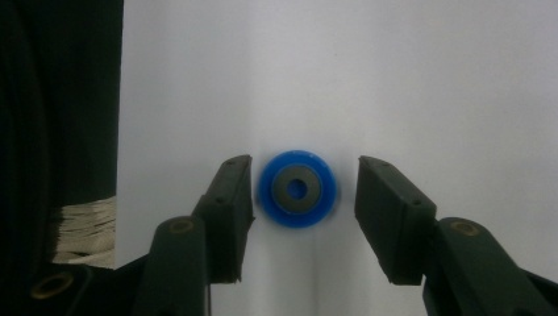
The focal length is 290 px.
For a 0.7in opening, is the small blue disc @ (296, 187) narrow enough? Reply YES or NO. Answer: NO
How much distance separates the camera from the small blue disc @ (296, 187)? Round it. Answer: It's about 11cm away.
